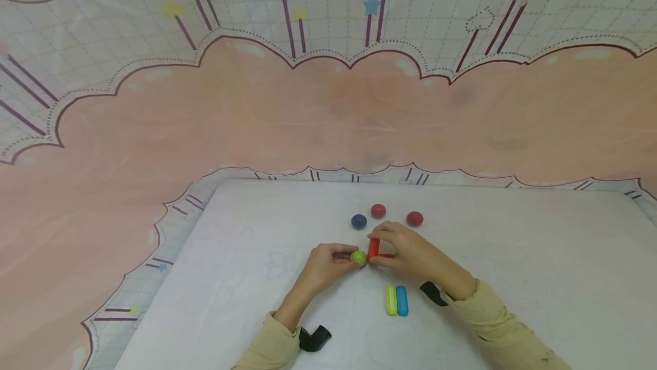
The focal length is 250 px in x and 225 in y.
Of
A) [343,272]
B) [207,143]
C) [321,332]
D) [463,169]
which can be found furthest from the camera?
[463,169]

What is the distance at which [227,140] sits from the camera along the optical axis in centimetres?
51.0

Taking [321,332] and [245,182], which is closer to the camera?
[321,332]

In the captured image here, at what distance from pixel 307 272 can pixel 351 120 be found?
0.302m

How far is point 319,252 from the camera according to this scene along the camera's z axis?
1.426ft

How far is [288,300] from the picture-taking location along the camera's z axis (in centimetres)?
37.6

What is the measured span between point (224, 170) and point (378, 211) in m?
0.409

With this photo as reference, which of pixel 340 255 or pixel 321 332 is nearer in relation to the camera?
pixel 321 332

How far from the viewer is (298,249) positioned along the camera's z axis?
52.4cm

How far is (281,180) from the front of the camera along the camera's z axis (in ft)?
2.204

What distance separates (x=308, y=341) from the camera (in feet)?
1.281

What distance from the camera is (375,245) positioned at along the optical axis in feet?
1.544

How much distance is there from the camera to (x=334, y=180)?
64.6 centimetres

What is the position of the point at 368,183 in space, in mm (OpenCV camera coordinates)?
(88, -6, 639)

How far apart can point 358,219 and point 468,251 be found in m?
0.232

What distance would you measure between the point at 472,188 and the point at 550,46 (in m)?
0.356

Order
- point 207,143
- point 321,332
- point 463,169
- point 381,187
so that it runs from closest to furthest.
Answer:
point 321,332
point 207,143
point 463,169
point 381,187

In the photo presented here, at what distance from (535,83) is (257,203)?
59.4 centimetres

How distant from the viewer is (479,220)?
54.3 centimetres

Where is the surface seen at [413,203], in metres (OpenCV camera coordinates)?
(0.190, 0.049, 0.591)

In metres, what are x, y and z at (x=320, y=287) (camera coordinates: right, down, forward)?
(-0.023, 0.182, 0.395)

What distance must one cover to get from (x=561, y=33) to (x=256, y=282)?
24.94 inches

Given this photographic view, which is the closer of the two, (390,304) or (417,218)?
(390,304)
